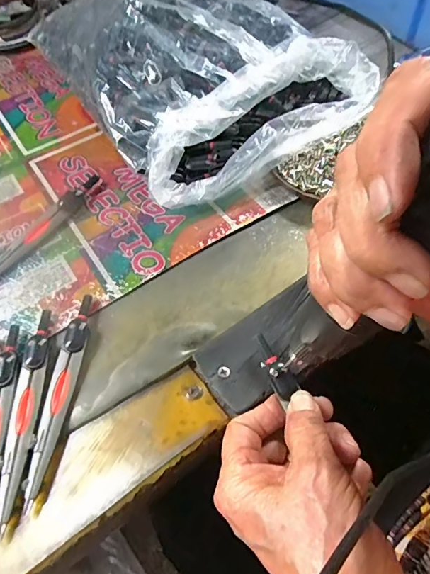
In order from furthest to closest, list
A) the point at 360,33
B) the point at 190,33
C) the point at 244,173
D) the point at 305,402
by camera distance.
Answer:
the point at 360,33 > the point at 190,33 > the point at 244,173 > the point at 305,402

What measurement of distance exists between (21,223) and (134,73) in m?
0.165

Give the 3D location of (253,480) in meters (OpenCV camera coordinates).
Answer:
(0.019, 0.093, 0.199)

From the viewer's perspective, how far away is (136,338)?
11.03 inches

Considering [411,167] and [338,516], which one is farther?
[338,516]

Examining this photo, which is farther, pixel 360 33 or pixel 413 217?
pixel 360 33

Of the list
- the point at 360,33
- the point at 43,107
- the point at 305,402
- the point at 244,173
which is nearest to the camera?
the point at 305,402

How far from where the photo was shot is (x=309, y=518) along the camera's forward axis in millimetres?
173

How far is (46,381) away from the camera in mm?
262

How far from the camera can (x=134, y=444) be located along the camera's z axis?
0.801 feet

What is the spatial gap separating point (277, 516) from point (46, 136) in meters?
0.383

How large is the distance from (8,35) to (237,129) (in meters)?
0.313

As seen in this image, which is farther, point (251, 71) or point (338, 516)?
point (251, 71)

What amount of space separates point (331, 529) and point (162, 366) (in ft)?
0.448

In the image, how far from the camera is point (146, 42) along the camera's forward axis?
37.3 centimetres

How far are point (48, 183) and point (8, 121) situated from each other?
107 millimetres

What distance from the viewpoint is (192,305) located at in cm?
29.3

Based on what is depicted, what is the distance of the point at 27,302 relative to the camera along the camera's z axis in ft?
0.989

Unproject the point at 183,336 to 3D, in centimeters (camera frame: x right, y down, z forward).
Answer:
(-2.1, 3.3, 27.6)

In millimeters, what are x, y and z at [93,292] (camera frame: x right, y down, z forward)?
(-88, 4, 303)

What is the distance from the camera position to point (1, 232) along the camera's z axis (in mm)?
343

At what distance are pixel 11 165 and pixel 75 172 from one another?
62 millimetres

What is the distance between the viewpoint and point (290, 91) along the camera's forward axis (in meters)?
0.405
